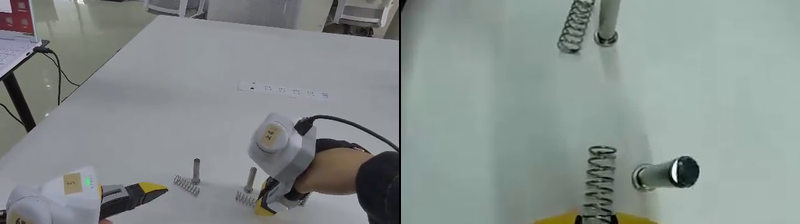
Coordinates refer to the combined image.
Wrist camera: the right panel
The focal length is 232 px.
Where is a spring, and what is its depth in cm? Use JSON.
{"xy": [601, 178], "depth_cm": 13.0}
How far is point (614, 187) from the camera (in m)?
0.129
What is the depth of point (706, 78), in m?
0.152
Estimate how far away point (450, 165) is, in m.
0.131
